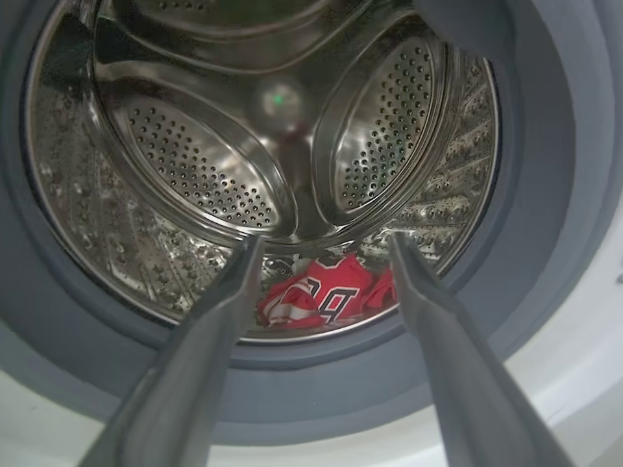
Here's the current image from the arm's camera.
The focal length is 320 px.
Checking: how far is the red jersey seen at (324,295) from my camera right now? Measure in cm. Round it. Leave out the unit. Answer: 33
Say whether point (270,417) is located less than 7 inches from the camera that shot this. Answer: Nope
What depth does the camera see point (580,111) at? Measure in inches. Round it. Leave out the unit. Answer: 5
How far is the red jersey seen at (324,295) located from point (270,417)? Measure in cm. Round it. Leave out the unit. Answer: 12
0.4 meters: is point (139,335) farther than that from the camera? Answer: Nope
